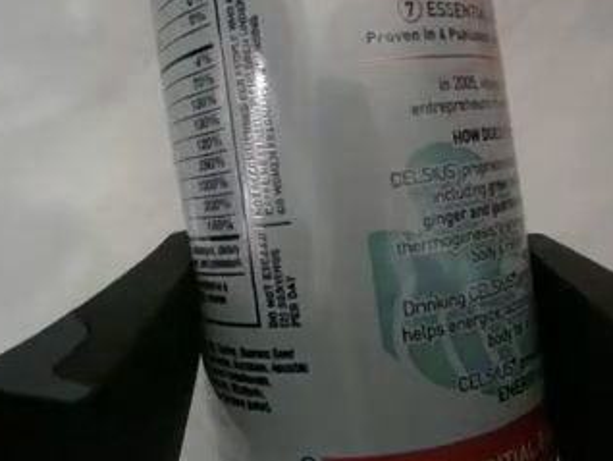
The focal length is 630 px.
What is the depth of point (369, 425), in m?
0.072
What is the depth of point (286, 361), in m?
0.076
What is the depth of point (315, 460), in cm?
7.4
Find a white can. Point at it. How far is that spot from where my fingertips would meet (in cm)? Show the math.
Where the fingertips would meet: at (344, 260), depth ≈ 11.0 cm
White can: at (326, 27), depth ≈ 7.5 cm
Ahead = object depth - fingertip depth = 7.5 - 11.0 = -3.5 cm
Right of the fingertips ≈ -0.5 cm
Down from the fingertips ≈ -3.4 cm
Distance = √(ahead² + right² + down²) = √((-3.5)² + (-0.5)² + (-3.4)²) = 4.9 cm
